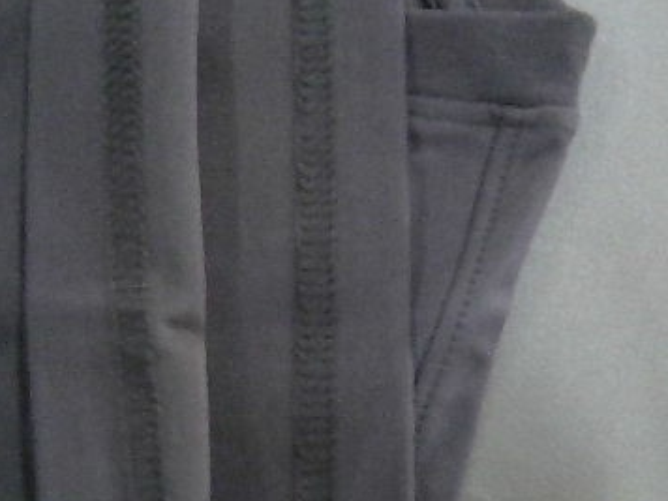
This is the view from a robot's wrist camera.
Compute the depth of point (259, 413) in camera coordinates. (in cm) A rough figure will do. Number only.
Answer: 15
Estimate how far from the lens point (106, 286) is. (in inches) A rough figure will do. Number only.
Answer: 6
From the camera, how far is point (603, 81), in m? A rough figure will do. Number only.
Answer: 0.18
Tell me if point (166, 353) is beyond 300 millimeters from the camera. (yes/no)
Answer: no
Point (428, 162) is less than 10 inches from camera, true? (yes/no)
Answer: yes
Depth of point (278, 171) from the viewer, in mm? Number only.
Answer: 164
